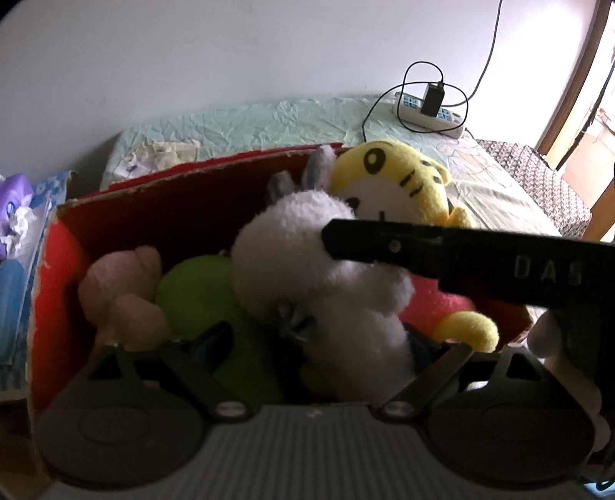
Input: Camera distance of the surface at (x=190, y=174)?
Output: about 18.2 centimeters
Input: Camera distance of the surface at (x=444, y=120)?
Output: about 52.7 centimeters
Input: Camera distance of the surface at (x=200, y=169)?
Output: about 18.4 centimeters
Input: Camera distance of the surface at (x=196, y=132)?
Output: about 43.7 centimeters
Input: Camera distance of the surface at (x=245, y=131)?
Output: about 45.0 centimeters
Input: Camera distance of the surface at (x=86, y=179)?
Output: about 46.6 centimeters
